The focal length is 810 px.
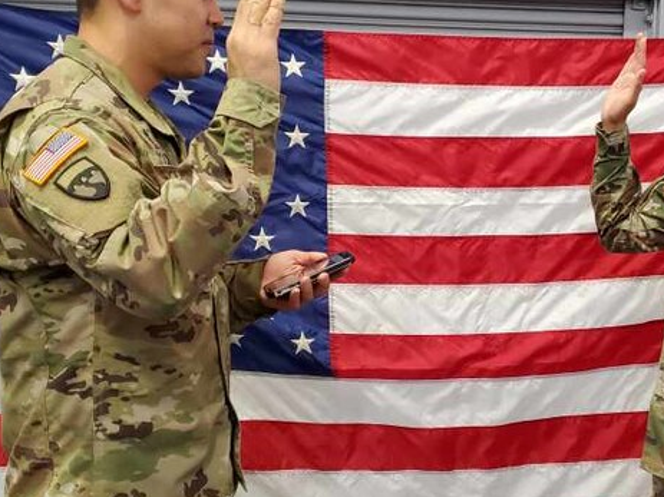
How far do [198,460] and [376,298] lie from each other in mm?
882

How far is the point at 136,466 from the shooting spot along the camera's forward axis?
4.34ft

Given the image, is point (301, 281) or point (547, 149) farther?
point (547, 149)

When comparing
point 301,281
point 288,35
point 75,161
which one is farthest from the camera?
point 288,35

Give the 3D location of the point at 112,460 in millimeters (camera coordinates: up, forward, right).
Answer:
(-329, 1310, -336)

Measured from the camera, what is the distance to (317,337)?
2.17 metres

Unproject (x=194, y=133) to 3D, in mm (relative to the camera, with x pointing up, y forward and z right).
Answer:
(295, 2161, -348)

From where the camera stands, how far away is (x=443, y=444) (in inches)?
85.9

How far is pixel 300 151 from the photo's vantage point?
84.6 inches

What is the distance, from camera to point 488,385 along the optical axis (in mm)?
2181

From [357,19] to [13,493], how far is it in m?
1.82

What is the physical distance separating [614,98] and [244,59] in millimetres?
943

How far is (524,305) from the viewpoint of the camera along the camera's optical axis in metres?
2.17

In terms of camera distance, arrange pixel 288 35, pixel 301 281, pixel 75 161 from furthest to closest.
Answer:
pixel 288 35
pixel 301 281
pixel 75 161

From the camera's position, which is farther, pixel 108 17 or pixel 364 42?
pixel 364 42

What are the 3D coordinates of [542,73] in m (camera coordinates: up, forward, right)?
(0.47, 2.15, 0.57)

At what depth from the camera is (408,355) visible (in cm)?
217

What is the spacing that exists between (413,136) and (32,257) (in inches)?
44.7

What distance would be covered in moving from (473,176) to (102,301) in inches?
45.8

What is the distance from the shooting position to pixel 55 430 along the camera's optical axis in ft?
4.35

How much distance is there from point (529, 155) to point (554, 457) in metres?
0.84

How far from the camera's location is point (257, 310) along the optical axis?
165 centimetres

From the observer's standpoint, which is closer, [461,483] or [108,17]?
[108,17]
